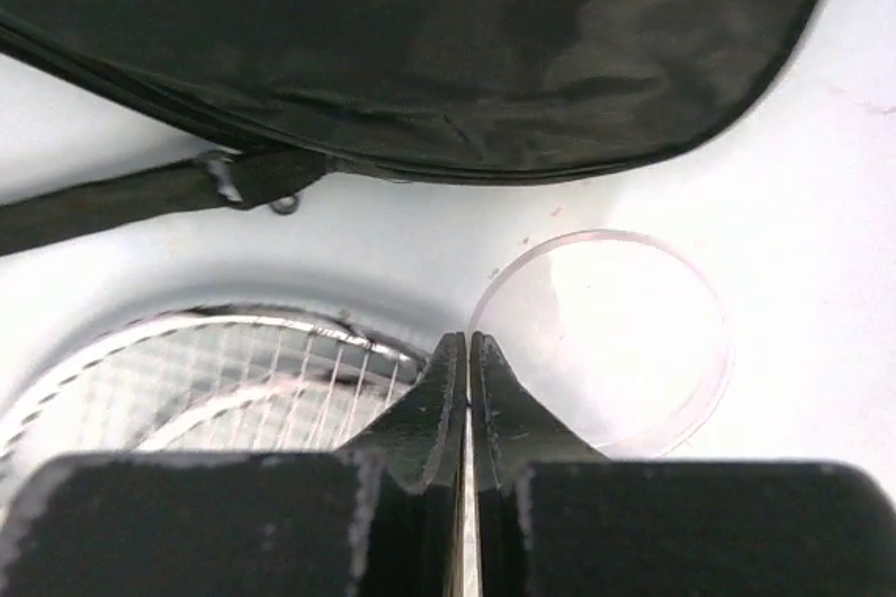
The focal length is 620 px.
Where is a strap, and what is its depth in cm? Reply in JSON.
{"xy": [238, 180], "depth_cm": 20.3}
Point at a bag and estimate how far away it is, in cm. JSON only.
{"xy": [447, 39], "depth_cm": 19.9}
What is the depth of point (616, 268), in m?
0.225
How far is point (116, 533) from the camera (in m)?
0.032
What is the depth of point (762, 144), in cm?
22.2
